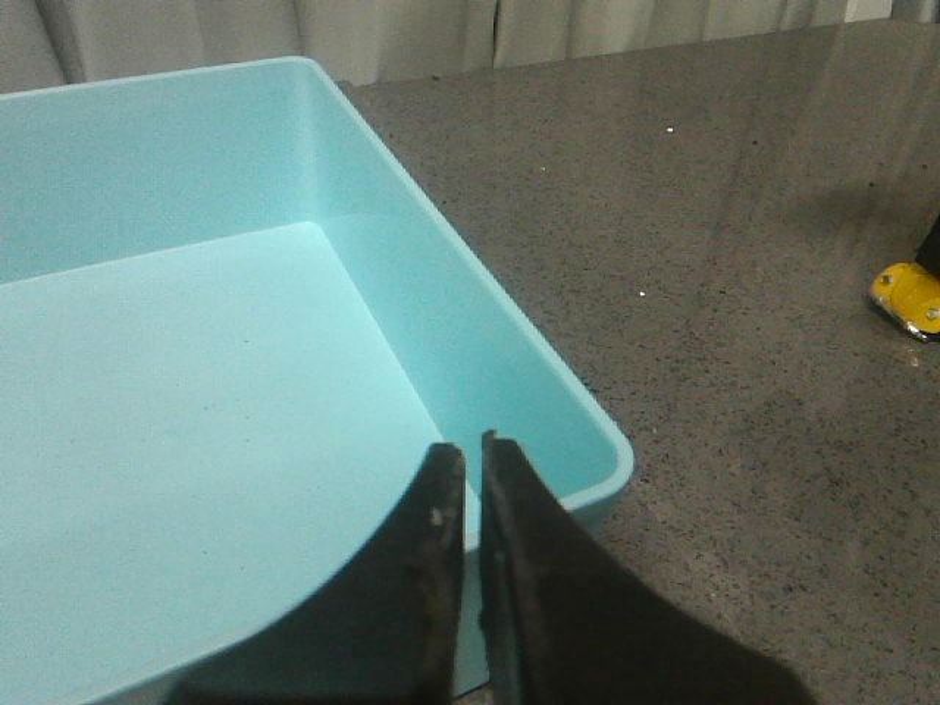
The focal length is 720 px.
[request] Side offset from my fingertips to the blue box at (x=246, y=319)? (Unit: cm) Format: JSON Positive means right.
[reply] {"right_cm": -11.3}
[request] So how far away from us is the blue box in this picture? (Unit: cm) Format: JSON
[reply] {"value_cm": 37.5}
